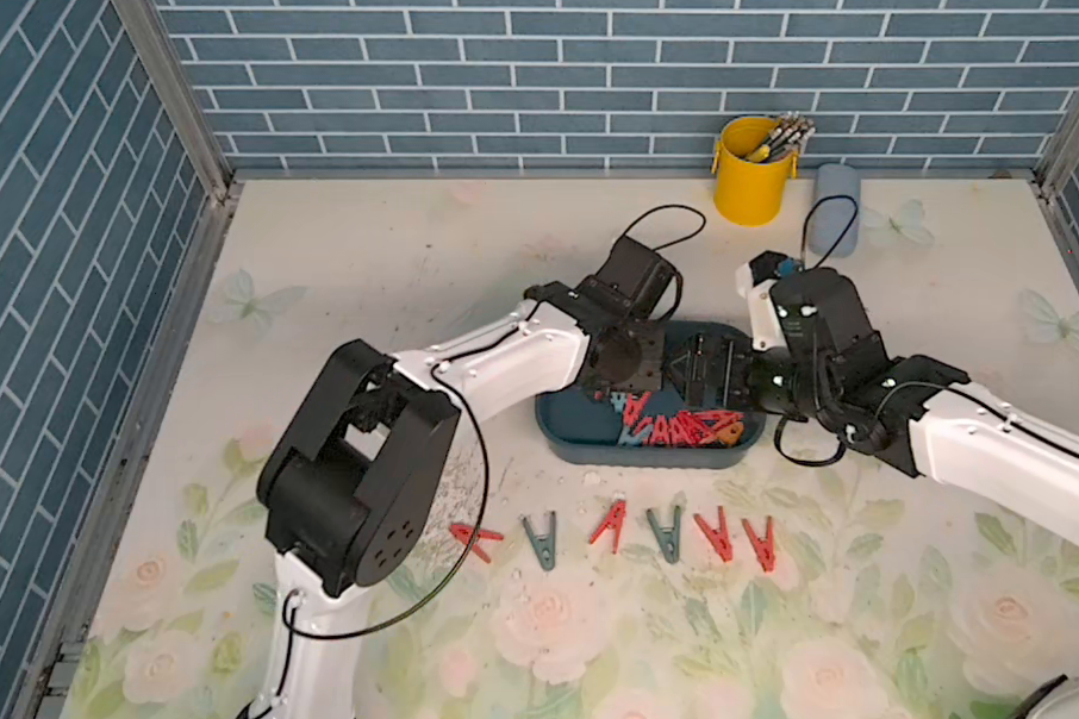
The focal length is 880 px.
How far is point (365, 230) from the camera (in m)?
1.19
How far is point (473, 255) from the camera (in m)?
1.15
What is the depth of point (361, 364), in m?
0.55
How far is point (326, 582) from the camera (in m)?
0.54
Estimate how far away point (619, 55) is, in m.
1.12
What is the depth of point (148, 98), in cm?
109.9
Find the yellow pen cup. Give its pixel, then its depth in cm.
(750, 188), 114.8 cm
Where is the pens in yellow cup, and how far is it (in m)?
(785, 141), 1.054 m
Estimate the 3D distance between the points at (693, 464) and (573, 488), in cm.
13.2
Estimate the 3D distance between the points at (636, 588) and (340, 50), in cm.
73.0
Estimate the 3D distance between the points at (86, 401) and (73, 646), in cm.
25.1
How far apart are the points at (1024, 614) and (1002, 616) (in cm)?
2.3
